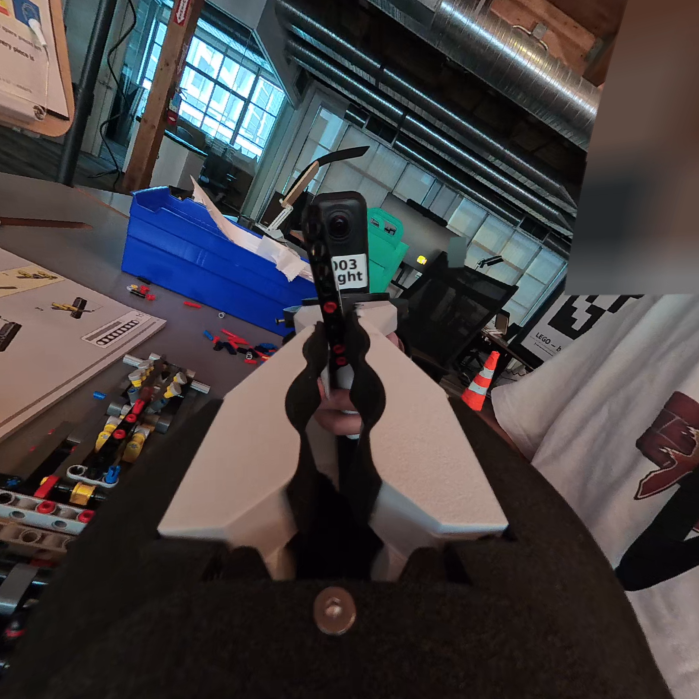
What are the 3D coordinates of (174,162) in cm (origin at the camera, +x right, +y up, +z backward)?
(-235.0, 246.1, -474.9)

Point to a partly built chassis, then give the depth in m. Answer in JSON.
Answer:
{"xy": [15, 506], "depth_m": 0.142}

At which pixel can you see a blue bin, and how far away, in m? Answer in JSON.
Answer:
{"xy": [203, 259], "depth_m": 0.475}

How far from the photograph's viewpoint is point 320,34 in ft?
16.177

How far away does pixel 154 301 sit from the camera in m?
0.438

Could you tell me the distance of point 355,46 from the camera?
4881 mm

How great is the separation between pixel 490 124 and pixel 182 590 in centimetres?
641.9

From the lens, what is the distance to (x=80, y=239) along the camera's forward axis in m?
0.488

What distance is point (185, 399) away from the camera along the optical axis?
28.6 cm

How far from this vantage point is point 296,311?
0.743 ft

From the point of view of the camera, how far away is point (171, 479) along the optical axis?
0.232ft

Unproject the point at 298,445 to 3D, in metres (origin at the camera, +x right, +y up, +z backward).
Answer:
(-0.012, -0.023, -0.080)

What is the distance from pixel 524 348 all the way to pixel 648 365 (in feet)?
1.786

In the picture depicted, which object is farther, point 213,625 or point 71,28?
point 71,28

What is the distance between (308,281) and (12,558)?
1.423ft

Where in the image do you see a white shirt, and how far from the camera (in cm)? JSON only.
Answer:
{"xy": [598, 425], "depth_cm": 31.6}

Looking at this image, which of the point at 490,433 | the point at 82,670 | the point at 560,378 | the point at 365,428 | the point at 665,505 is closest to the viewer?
the point at 82,670

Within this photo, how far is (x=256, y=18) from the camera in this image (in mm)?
4688

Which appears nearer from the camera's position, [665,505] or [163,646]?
[163,646]

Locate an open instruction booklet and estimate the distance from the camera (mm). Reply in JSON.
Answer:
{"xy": [15, 326], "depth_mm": 268}

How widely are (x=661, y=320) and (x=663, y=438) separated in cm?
11.5
